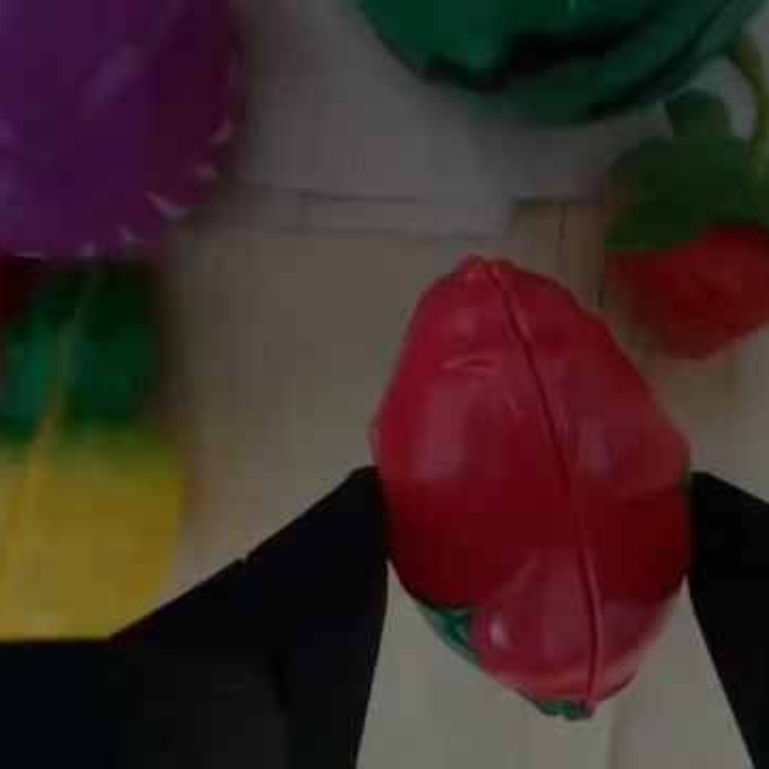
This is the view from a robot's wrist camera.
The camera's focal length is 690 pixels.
Judging by the image, how wide do you think the red strawberry-shaped toy is? Use a full sentence. The estimated width of the red strawberry-shaped toy is 4 cm.
Estimate depth: the red strawberry-shaped toy. Use a full sentence. The distance between the lens and the red strawberry-shaped toy is 9 cm.
Please compare the green stalk and the green leafy cap and say which is nearer to the camera. Use a full sentence. In this photo, of the green stalk and the green leafy cap, the one closer to the camera is the green leafy cap.
Estimate how far the green leafy cap at (708, 184) lies from the red strawberry-shaped toy at (530, 513) in the physical scene. Use a full sentence. The vector from the red strawberry-shaped toy to the green leafy cap has a length of 5 cm.
